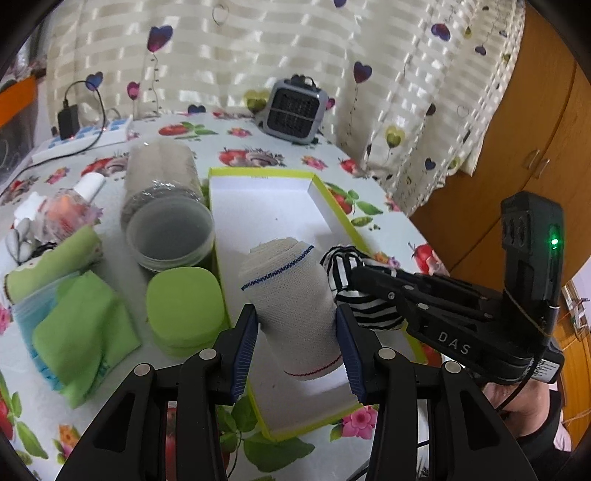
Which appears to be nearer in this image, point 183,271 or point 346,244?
point 183,271

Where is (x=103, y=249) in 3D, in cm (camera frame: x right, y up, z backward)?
(-19.8, 0.2, -17.4)

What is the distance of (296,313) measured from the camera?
0.104 m

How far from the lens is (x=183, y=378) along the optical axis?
60 mm

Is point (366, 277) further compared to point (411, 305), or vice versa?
point (366, 277)

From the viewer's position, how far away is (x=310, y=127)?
0.419 metres

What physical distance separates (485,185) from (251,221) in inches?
36.75

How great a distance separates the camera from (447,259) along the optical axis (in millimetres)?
860

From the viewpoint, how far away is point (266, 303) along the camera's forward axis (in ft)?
0.345

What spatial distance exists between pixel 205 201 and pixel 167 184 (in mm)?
51

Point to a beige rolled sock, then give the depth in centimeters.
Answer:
[291, 303], 10.3 centimeters

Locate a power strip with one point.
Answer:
[84, 137]

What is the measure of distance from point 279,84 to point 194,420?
0.497 meters

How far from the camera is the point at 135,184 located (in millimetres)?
167

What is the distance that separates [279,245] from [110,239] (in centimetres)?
20.3

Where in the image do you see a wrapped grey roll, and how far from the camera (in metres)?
(159, 166), 0.179 metres

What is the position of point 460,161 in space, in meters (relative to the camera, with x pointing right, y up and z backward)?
(0.669, 0.361, -0.687)

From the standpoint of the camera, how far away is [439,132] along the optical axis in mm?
639

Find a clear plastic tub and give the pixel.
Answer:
(169, 232)

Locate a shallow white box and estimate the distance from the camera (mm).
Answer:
[266,207], 278 mm

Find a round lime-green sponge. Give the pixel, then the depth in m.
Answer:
(185, 307), 0.116 m

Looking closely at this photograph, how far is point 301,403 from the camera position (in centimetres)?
14.8

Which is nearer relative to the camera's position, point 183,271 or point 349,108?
point 183,271
